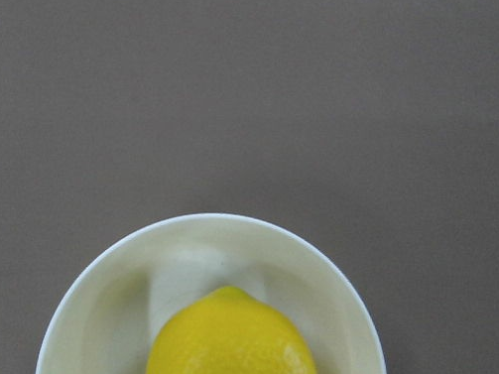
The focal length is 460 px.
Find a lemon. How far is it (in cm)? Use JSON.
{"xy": [230, 367], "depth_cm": 15.4}
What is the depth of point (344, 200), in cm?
21.4
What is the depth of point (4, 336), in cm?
20.5
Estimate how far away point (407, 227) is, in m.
0.212
